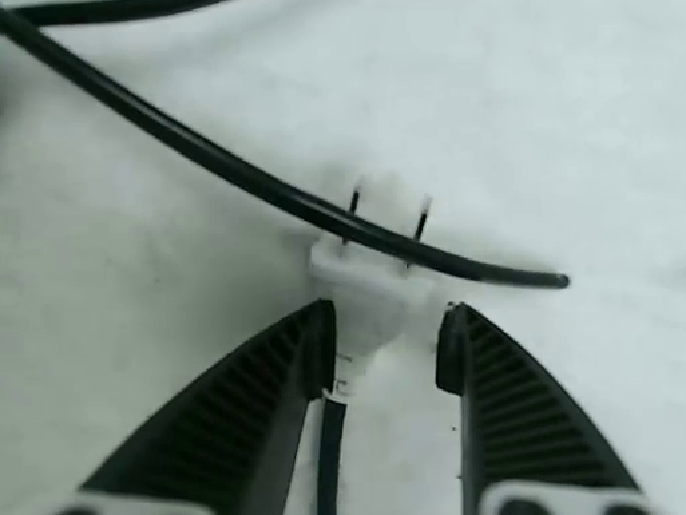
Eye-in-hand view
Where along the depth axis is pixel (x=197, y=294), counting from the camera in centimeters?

Somewhere near 12.8 centimetres.

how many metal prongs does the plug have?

the plug has two prongs.

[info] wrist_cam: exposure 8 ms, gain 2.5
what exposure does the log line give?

the exposure is 8 ms.

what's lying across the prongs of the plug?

a black cable

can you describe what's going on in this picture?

a gripper with two dark ridged fingers is open around a white plug on a pale surface. a black cable curves in from the upper left and passes over the plug's prongs, and a dark cord runs from the back of the plug.

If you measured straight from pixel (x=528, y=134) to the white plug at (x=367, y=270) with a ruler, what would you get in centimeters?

roughly 3.9 centimetres

